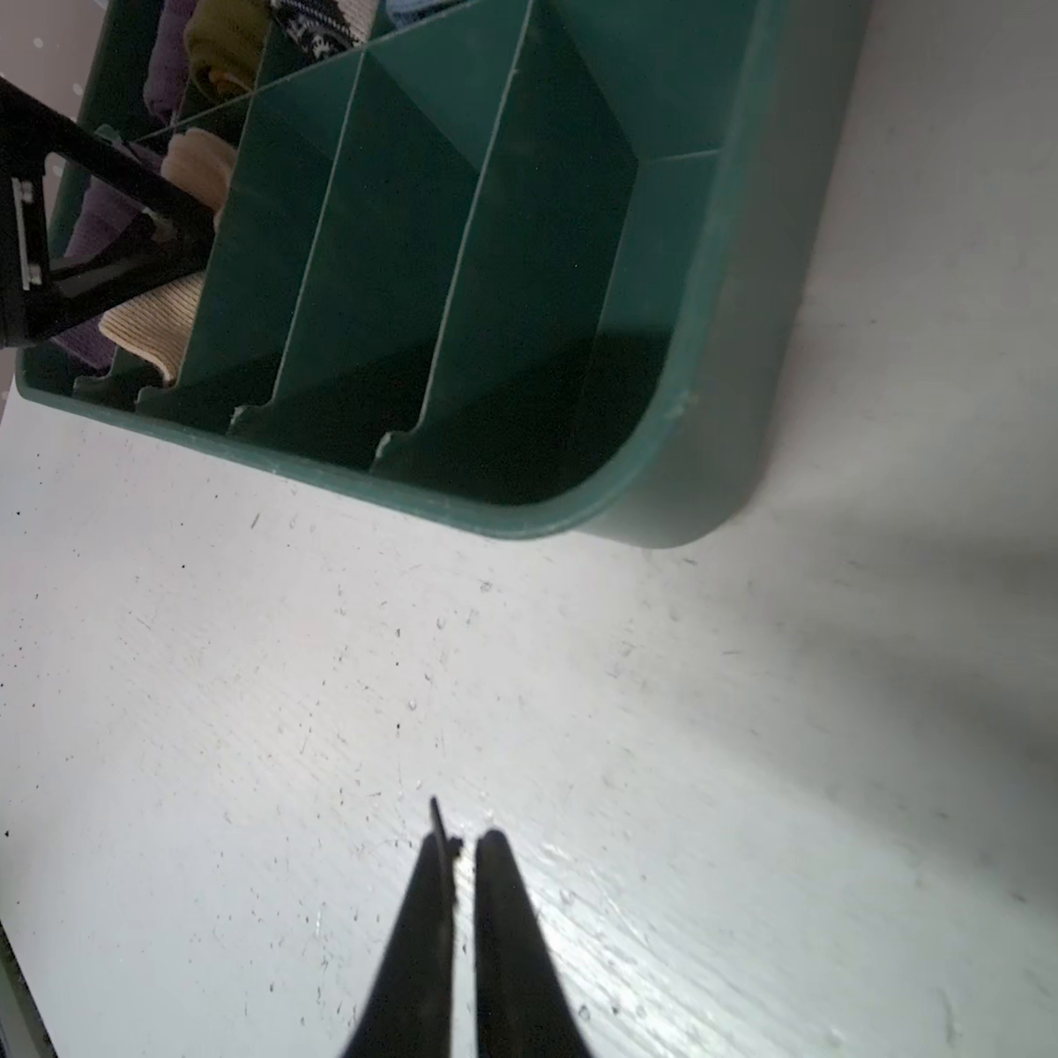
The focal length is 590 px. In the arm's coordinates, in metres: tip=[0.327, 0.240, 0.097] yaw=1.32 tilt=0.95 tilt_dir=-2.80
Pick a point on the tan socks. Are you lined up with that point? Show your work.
Tan socks: pixel (159, 320)
Going straight down, the gripper lands at: (645, 793)
Offset right in the picture ≈ -0.139 m
Offset up in the picture ≈ 0.148 m
Picture right, in the arm's axes = (cos(yaw), sin(yaw)) = (cos(1.32), sin(1.32)) = (0.248, 0.969)
Picture up, in the arm's axes = (-sin(yaw), cos(yaw)) = (-0.969, 0.248)
Move = offset right * picture right + offset up * picture up = -0.139 * (0.248, 0.969) + 0.148 * (-0.969, 0.248) = (-0.178, -0.098) m
Goal = tip + move = (0.327, 0.240) + (-0.178, -0.098) = (0.149, 0.142) m
Length of the move = sqrt((-0.178)^2 + (-0.098)^2) = 0.203 m
Lined up (within 0.02 m)? 0.203 >= 0.02, so no
